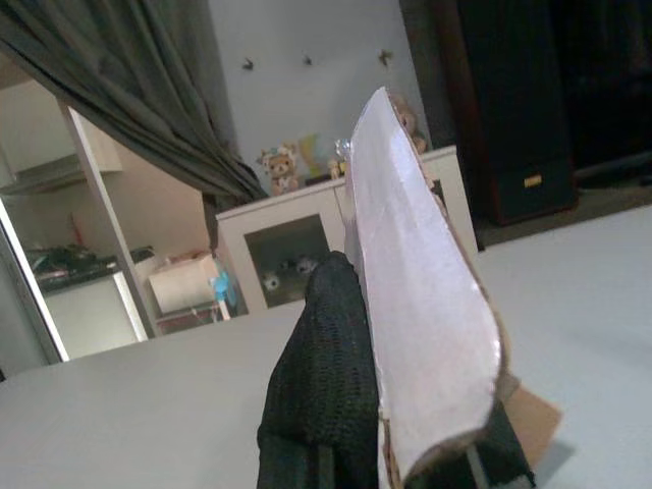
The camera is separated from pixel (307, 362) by 6 cm.
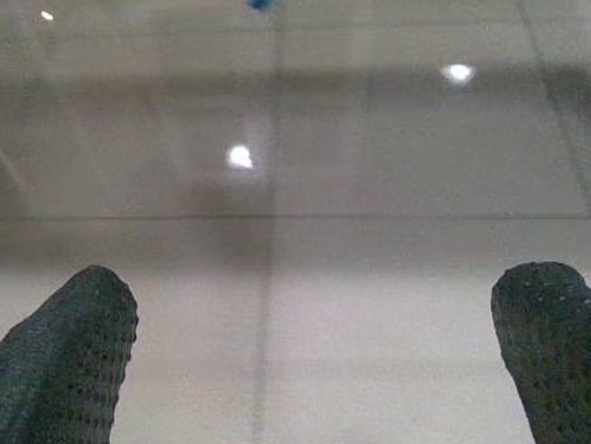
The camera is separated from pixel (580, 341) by 8 cm.
